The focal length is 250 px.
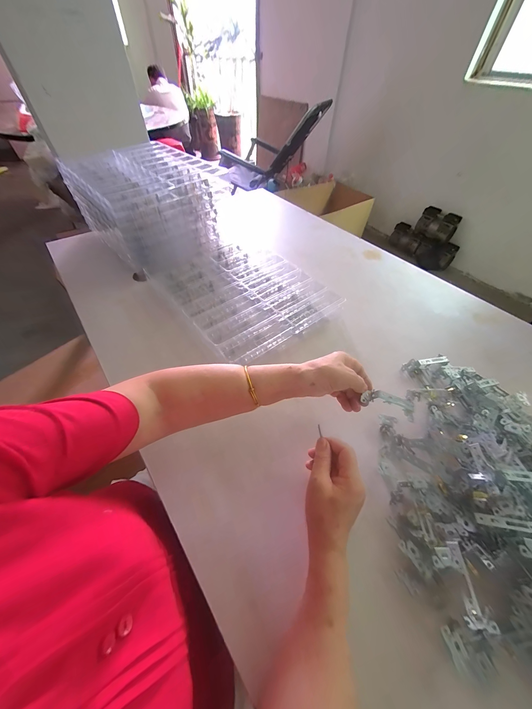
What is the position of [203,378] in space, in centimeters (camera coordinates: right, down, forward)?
(-8.8, 3.3, 35.2)

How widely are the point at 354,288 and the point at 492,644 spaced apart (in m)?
0.70

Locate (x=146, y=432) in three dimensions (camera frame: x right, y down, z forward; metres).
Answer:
(-0.160, 0.105, 0.334)

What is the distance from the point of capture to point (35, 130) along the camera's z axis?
5.666 feet

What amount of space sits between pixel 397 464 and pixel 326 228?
0.87 meters

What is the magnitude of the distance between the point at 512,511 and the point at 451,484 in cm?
6.6

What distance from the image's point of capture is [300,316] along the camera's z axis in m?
0.61

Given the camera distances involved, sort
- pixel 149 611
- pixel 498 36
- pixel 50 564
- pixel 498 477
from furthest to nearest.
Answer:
pixel 498 36 > pixel 498 477 > pixel 149 611 > pixel 50 564

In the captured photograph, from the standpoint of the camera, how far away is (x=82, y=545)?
20.6 cm

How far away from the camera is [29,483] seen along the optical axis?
20.0 cm

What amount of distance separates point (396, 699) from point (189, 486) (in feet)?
1.11

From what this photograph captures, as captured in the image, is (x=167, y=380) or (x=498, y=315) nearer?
(x=167, y=380)

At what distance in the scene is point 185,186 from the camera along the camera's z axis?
0.69 m

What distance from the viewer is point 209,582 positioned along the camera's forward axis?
13.22 inches

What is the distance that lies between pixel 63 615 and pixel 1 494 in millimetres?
95

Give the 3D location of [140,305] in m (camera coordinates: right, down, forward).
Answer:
(-0.338, -0.131, 0.671)

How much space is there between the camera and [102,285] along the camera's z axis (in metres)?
0.73

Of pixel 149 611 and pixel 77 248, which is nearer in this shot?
pixel 149 611

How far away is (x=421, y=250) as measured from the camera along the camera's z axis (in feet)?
7.62

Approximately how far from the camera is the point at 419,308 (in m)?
0.68

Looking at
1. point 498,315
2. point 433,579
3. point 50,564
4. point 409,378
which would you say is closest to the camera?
point 50,564

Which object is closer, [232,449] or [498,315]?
[232,449]

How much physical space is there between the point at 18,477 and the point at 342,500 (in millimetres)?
321
